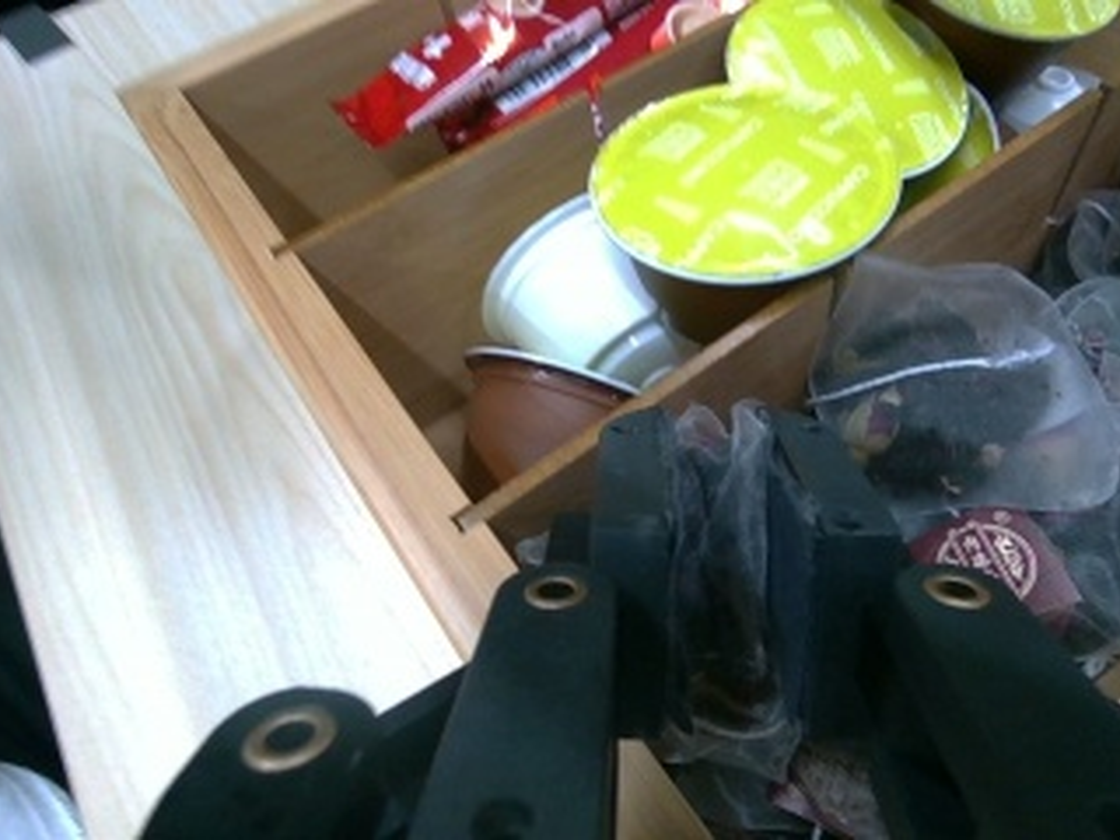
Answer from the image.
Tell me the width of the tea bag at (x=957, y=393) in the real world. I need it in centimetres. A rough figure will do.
4 centimetres

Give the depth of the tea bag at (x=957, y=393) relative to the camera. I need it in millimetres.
127 millimetres

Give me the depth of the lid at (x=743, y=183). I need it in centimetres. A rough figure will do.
13 centimetres

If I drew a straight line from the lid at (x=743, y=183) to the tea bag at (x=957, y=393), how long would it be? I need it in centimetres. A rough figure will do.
5 centimetres

